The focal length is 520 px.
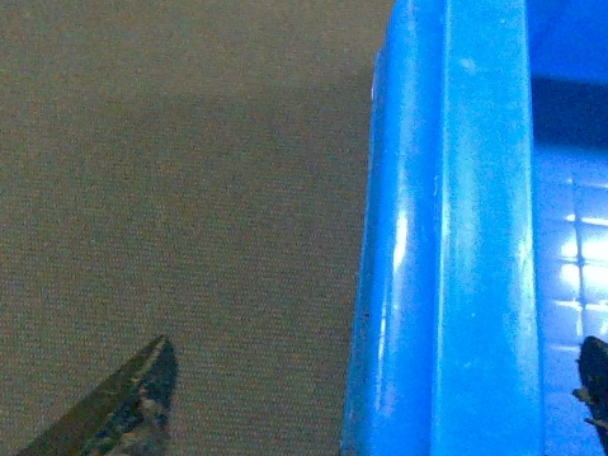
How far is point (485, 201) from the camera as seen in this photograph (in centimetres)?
8.0

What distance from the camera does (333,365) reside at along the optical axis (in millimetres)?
225

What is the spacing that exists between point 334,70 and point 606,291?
0.182 meters

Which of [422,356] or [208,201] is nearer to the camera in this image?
[422,356]

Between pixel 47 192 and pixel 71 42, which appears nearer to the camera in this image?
pixel 47 192

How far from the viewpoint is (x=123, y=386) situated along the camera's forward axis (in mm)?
86

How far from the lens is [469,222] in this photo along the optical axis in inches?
3.10

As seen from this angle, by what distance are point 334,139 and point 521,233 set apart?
0.199 meters

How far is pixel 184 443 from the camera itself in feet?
0.696

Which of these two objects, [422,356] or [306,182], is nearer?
[422,356]

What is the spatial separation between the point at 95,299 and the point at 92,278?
0.010 meters

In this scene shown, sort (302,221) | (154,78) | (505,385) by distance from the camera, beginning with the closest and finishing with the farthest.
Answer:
(505,385) < (302,221) < (154,78)

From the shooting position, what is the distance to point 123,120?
0.275 meters

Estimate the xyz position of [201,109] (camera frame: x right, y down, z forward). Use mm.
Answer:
(-54, -63, 278)

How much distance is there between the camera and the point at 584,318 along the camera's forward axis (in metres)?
0.233

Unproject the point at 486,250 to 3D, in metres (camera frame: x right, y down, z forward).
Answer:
(0.028, 0.004, 0.078)

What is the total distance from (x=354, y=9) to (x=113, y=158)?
16.4 centimetres

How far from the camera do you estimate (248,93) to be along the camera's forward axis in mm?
283

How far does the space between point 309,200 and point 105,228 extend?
9.8 cm

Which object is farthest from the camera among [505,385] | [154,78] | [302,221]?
[154,78]

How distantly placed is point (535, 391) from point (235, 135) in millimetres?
220

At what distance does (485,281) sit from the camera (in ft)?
0.251

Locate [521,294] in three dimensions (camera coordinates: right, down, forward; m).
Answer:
(0.033, 0.010, 0.077)
